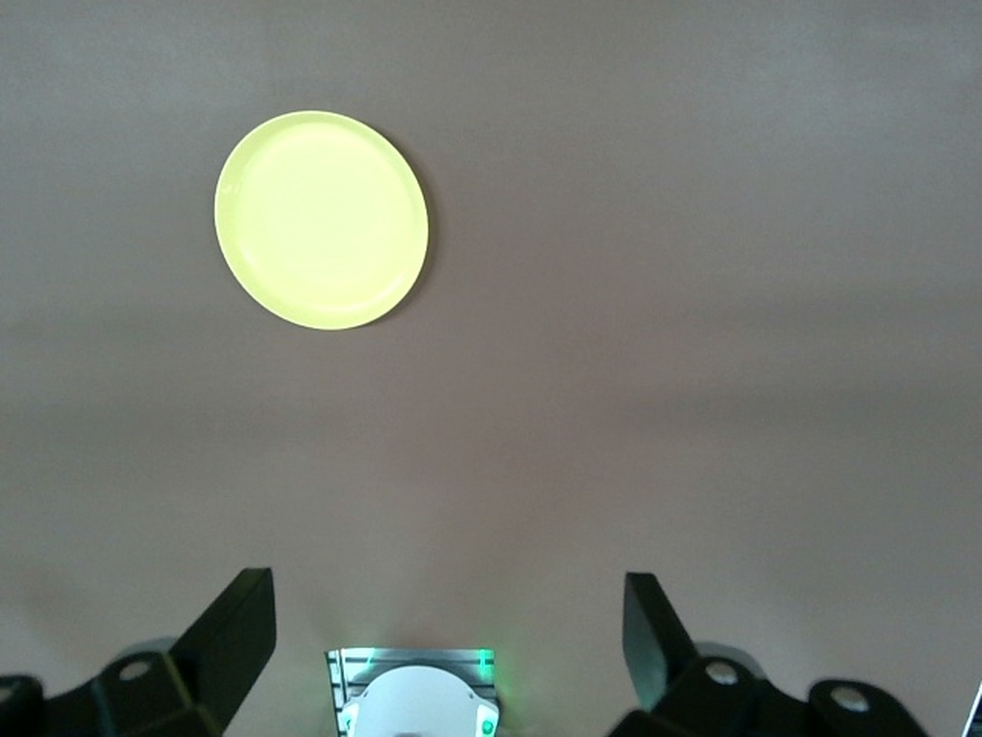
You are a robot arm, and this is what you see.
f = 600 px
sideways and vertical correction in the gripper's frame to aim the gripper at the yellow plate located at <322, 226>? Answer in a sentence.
It's 0.139 m to the left and 0.145 m up in the gripper's frame.
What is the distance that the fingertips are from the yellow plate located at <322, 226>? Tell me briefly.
Approximately 0.435 m.
